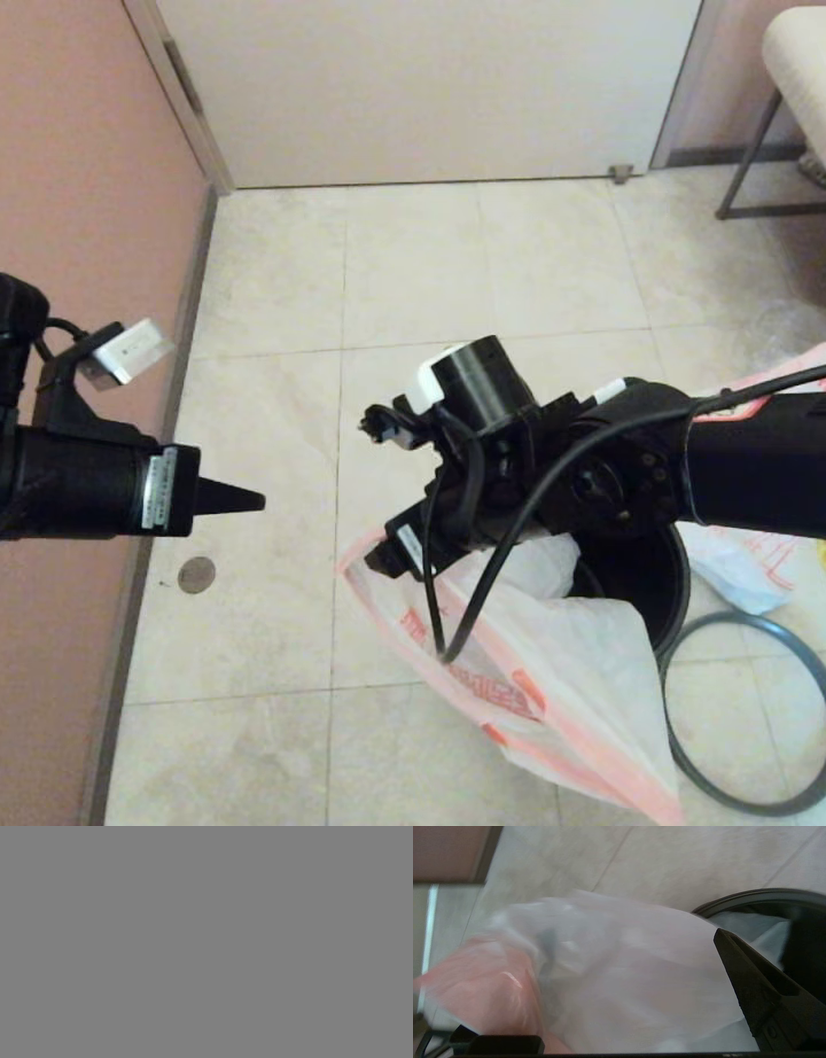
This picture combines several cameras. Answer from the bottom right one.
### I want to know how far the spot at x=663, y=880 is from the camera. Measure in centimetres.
Close to 47.1 centimetres.

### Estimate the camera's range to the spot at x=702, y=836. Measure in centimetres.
Roughly 42.1 centimetres.

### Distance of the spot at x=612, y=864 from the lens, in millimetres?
Its depth is about 496 millimetres.

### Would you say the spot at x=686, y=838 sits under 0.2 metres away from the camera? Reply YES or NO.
NO.

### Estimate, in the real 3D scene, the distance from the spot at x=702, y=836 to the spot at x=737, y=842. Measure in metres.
Somewhere around 0.068 metres.

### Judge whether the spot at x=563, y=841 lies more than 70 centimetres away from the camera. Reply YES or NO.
NO.

